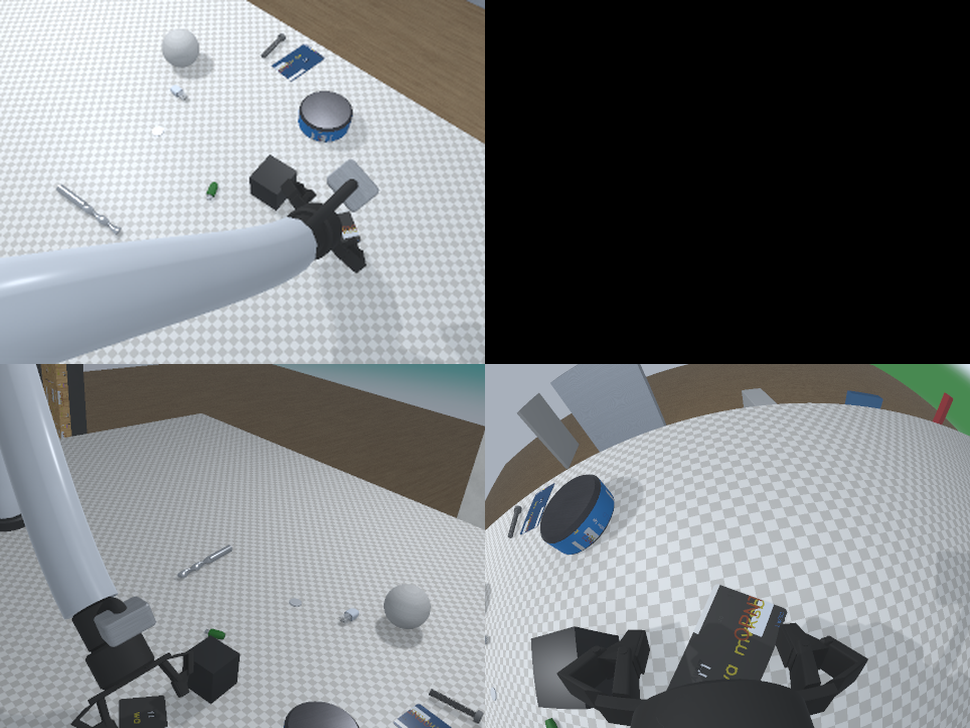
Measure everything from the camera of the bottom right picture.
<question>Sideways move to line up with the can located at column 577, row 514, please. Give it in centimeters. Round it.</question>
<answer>12 cm left</answer>
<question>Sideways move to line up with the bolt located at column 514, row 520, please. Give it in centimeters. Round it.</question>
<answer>32 cm left</answer>
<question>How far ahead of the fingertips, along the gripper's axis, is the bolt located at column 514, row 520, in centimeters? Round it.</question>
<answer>18 cm</answer>
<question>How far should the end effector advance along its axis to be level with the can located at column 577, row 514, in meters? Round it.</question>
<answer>0.08 m</answer>
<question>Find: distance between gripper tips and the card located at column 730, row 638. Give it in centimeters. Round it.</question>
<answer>2 cm</answer>
